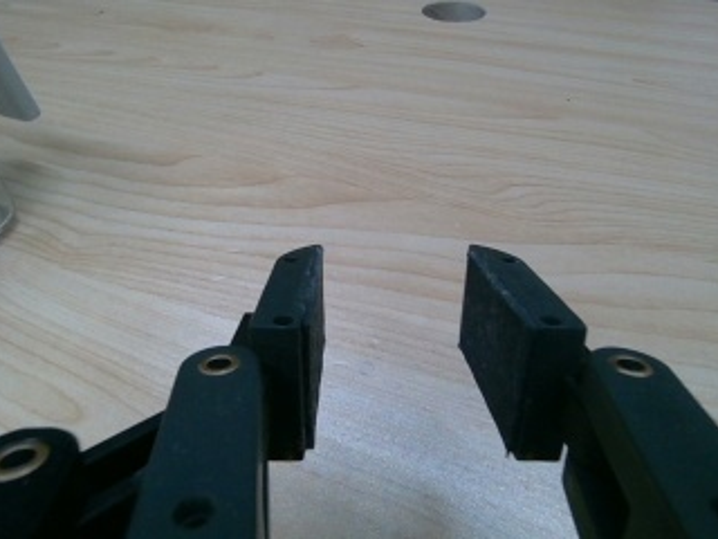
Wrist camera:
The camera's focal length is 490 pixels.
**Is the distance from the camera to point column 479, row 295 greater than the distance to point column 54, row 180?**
No

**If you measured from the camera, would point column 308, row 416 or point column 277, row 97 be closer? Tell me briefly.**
Point column 308, row 416 is closer.

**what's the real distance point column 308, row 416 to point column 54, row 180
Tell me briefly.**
Roughly 214mm in a straight line.

